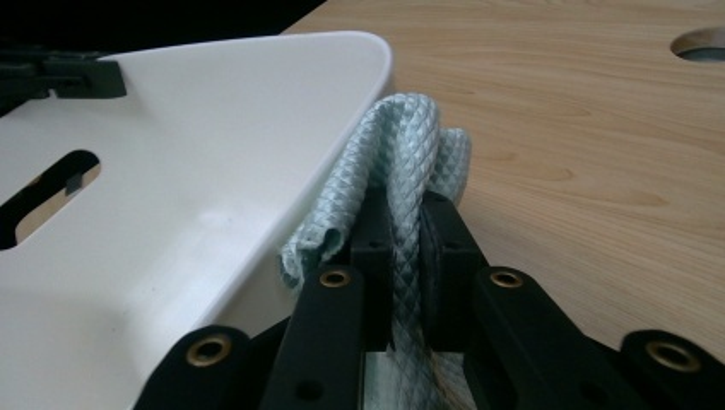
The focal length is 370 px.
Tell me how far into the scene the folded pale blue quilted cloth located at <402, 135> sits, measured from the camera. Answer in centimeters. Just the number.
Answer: 10.3
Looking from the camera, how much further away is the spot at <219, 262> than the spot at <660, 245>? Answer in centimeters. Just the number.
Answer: 10.2
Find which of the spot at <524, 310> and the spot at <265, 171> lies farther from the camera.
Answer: spot at <265, 171>
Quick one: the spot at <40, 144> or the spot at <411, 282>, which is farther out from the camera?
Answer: spot at <40, 144>
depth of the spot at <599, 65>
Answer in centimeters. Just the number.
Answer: 30.5
